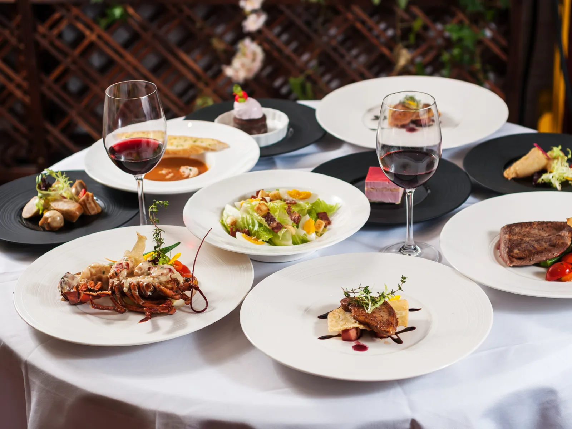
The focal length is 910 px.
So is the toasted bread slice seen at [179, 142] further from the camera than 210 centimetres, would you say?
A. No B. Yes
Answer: A.
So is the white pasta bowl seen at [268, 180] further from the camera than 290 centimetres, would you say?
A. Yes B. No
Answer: B.
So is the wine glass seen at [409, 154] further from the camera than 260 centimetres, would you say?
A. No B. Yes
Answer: A.
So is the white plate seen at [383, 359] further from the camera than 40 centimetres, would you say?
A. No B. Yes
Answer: B.
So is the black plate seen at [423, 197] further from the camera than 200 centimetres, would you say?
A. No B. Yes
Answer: A.
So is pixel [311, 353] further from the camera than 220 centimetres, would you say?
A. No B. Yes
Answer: A.
